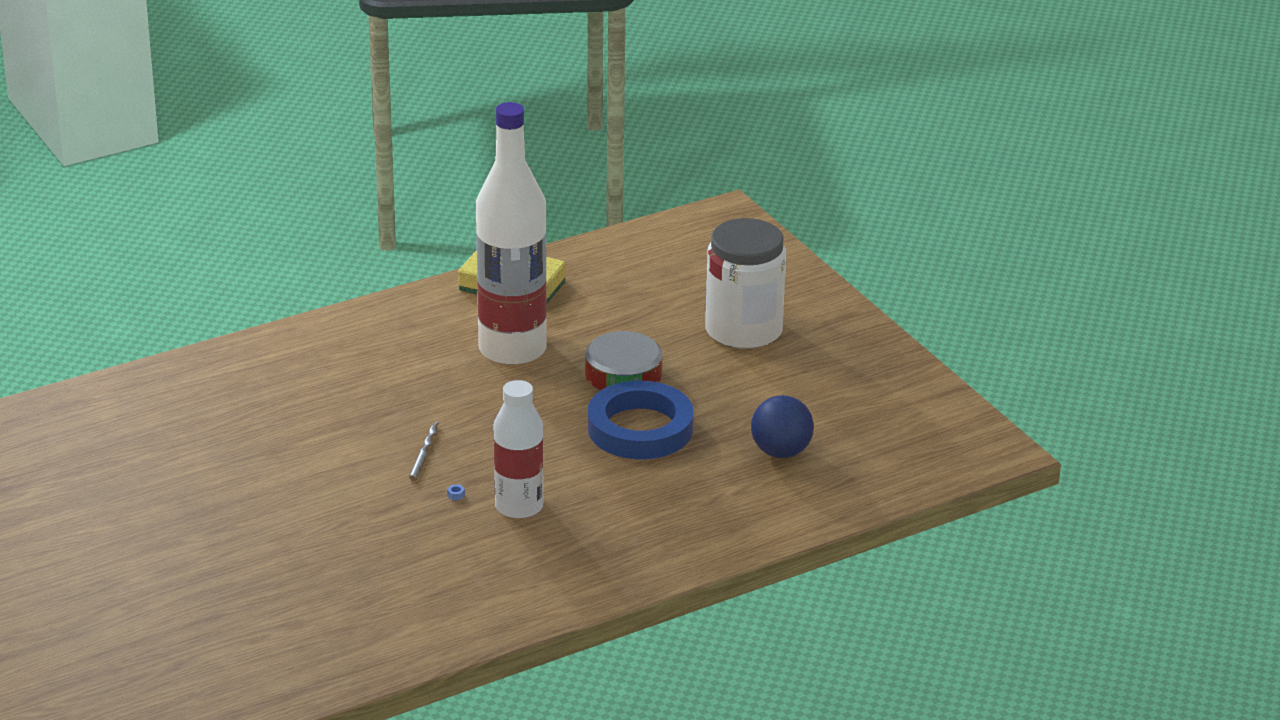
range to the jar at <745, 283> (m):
3.28
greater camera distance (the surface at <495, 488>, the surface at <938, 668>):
surface at <938, 668>
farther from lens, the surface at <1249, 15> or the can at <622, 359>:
surface at <1249, 15>
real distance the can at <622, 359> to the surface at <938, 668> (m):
1.02
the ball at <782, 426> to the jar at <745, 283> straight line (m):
0.23
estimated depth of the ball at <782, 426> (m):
3.12
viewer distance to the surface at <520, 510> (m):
3.06
